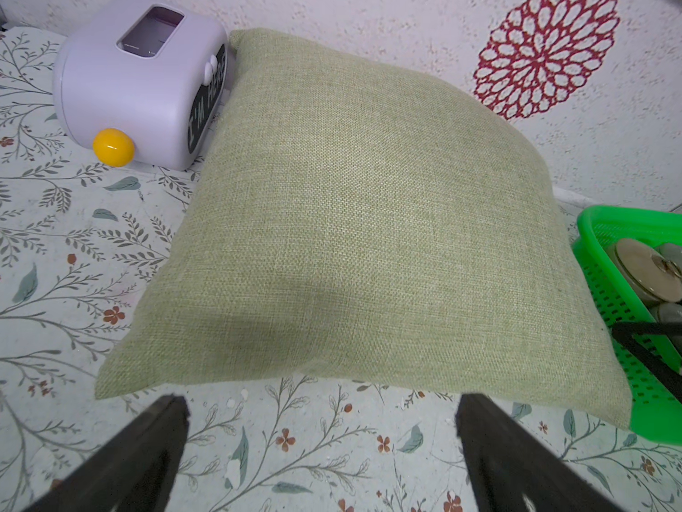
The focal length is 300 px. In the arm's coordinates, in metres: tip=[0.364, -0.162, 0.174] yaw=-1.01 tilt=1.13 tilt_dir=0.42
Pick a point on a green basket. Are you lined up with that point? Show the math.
Green basket: at (664, 420)
Going straight down, the gripper lands at: (263, 448)
Error right in the image ≈ 0.363 m
Error up in the image ≈ 0.025 m
Image right, in the arm's axes = (cos(yaw), sin(yaw)) = (cos(-1.01), sin(-1.01)) = (0.532, -0.847)
Image up, in the arm's axes = (-sin(yaw), cos(yaw)) = (0.847, 0.532)
Move = error right × image right + error up × image up = 0.363 × (0.532, -0.847) + 0.025 × (0.847, 0.532) = (0.214, -0.294) m
Goal = tip + move = (0.364, -0.162) + (0.214, -0.294) = (0.578, -0.456) m
Length of the move = √(0.214² + (-0.294)²) = 0.364 m
Lined up (within 0.02 m)? 0.364 ≥ 0.02, so no
